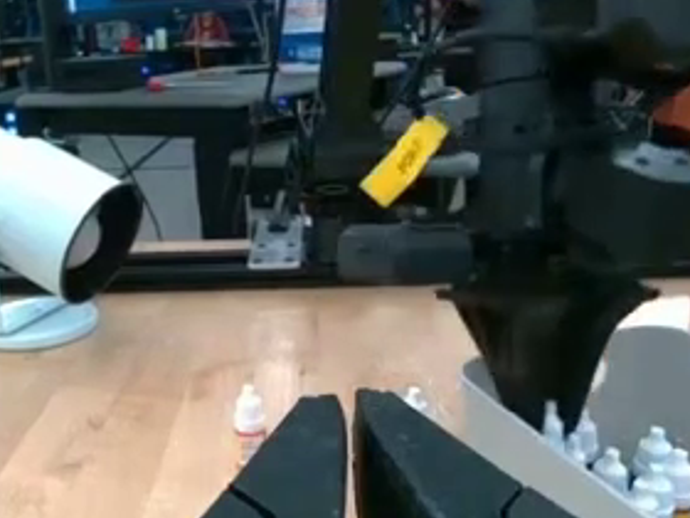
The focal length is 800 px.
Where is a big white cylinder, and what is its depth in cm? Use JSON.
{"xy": [65, 213], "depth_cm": 58.1}
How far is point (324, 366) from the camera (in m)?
0.59
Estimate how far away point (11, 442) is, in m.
0.50
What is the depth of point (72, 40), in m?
1.28
